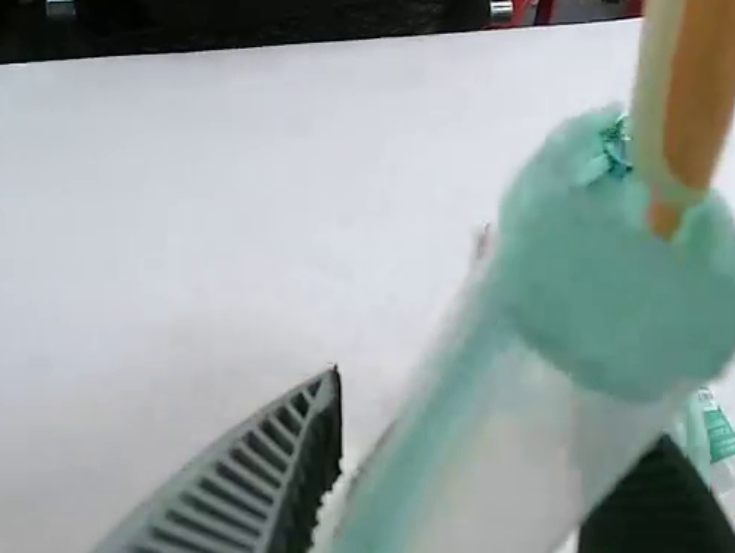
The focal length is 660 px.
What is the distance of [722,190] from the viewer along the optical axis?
0.402m

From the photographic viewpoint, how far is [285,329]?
330mm

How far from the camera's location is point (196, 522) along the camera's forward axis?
3.48 inches

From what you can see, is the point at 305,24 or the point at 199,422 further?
the point at 305,24

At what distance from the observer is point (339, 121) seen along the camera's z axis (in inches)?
16.75

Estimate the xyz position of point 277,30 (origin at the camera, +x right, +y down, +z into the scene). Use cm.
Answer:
(-8.8, -24.1, 64.9)

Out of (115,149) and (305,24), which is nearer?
(115,149)

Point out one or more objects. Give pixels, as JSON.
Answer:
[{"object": "pencil", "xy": [704, 36]}, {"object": "pouch", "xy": [617, 272]}]

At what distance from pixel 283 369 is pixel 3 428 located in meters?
0.122

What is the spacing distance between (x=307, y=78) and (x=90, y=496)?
0.291m

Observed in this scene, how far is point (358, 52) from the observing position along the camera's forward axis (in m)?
0.470

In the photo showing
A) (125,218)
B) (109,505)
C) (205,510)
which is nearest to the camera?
(205,510)

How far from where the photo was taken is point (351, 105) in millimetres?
435

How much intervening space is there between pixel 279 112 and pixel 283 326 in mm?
163

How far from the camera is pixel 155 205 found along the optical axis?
377mm

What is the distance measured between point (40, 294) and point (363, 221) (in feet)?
0.557

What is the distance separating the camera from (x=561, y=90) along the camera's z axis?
0.454 metres

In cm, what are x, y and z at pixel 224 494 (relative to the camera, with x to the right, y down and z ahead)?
(-2.0, 3.0, 9.4)
